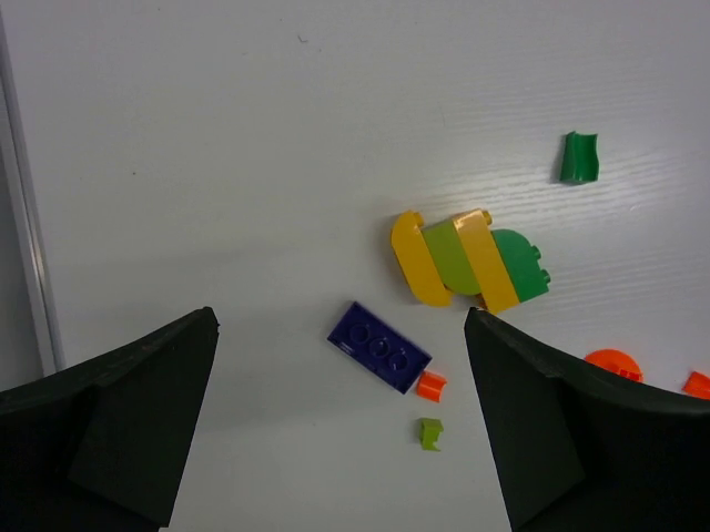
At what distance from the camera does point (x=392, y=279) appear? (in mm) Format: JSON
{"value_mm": 294}
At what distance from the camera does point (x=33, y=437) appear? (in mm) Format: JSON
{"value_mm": 66}
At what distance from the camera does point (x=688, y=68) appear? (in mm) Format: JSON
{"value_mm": 278}
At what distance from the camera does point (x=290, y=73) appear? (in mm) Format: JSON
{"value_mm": 286}
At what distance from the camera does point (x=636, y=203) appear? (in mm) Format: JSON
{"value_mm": 285}
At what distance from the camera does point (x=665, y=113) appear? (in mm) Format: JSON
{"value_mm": 280}
